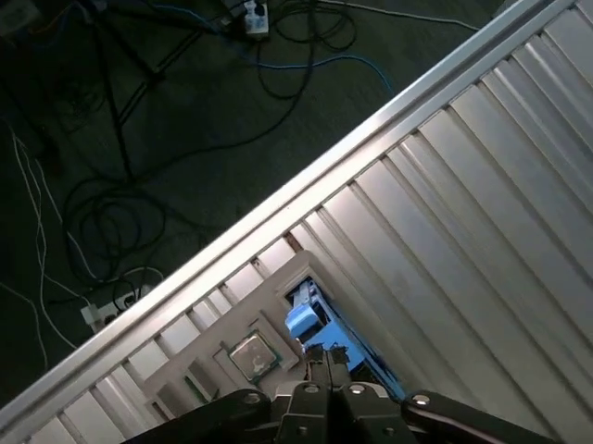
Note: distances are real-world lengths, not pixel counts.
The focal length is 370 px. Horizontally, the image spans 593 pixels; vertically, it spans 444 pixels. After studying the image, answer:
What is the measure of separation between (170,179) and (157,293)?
35.84 inches

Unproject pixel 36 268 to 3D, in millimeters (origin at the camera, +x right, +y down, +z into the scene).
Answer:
(-862, 140, 1204)

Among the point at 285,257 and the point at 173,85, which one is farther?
the point at 173,85

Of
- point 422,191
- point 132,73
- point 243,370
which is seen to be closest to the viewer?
point 243,370

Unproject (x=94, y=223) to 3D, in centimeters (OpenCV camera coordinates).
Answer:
(-66.5, -1.0, 119.6)

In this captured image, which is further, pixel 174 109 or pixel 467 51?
pixel 174 109

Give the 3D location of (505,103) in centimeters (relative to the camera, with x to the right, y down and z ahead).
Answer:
(20.4, -12.0, 35.3)

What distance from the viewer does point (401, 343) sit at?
347 mm

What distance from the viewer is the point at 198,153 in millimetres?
1191

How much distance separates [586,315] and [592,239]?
0.074 meters

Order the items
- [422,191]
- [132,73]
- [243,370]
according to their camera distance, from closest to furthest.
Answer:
[243,370], [422,191], [132,73]

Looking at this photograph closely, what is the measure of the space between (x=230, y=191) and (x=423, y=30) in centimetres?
82.8

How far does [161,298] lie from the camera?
0.350 metres

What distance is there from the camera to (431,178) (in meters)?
0.352

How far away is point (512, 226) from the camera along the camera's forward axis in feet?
1.147

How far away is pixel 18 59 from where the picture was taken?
119.8 cm

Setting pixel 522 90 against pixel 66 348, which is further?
pixel 66 348

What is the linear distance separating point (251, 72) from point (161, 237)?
61.3cm

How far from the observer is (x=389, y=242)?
0.350 meters

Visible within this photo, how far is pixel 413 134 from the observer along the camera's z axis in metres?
0.356

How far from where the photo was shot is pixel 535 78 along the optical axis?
1.162ft

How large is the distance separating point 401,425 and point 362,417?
10 millimetres

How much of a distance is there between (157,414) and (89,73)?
48.83 inches
